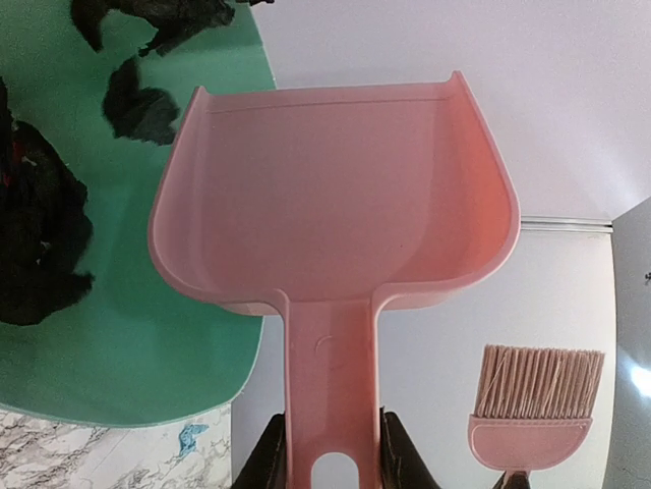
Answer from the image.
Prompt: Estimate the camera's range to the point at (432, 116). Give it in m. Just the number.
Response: 0.155

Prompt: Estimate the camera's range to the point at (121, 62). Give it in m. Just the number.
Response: 0.189

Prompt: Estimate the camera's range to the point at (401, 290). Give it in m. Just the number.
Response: 0.095

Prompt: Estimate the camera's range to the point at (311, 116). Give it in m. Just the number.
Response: 0.159

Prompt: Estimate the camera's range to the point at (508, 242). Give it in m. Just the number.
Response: 0.101

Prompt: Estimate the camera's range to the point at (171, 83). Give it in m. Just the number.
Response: 0.208

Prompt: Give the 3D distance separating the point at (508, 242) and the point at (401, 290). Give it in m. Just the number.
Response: 0.041

